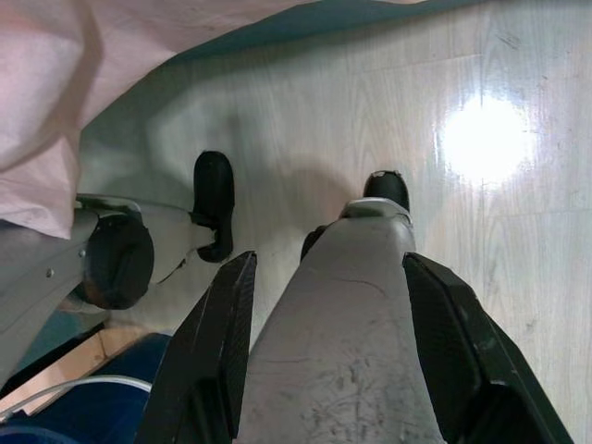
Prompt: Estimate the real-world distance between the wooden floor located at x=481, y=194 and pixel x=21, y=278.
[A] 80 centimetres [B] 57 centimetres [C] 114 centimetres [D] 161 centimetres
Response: [B]

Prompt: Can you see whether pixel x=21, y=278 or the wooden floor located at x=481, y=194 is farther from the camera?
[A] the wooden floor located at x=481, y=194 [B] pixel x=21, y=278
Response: [A]

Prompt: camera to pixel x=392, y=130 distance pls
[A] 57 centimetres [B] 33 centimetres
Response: [A]

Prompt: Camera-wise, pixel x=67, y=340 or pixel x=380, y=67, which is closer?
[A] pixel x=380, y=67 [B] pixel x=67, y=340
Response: [A]

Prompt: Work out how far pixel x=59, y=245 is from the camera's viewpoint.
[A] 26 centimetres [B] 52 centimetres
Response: [A]

